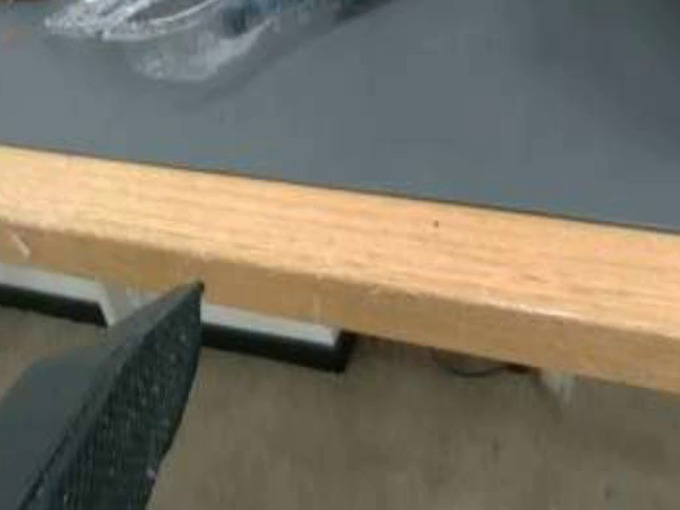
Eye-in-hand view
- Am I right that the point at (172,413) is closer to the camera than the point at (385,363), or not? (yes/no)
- Yes.
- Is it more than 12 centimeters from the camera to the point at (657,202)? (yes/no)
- Yes.
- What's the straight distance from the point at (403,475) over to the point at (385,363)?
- About 22.3 centimeters.
